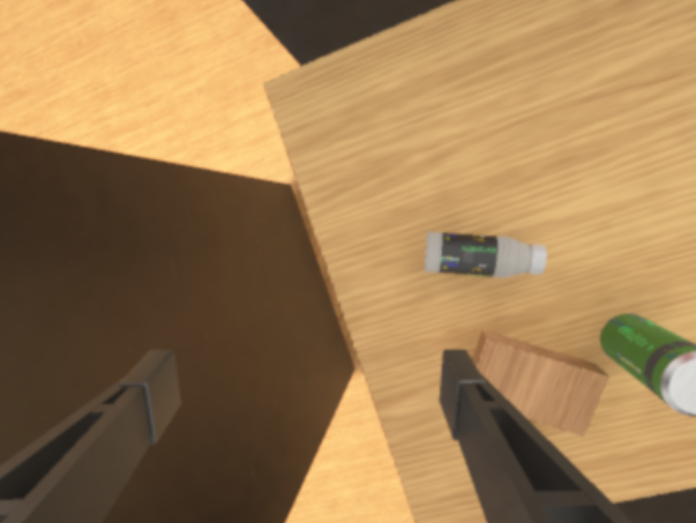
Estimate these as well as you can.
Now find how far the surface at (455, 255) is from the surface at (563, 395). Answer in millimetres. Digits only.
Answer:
181
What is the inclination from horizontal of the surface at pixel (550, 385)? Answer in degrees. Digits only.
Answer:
0
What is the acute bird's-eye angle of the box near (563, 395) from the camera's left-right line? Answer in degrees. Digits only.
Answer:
15
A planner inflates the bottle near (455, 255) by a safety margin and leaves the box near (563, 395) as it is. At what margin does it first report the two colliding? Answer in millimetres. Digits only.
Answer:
62
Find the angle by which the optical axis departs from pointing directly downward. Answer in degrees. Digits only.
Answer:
12
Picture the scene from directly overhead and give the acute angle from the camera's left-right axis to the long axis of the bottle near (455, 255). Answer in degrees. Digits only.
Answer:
3
